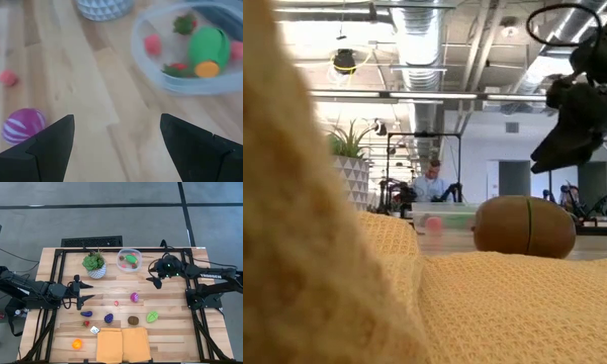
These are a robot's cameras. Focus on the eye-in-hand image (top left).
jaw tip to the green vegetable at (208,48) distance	181 mm
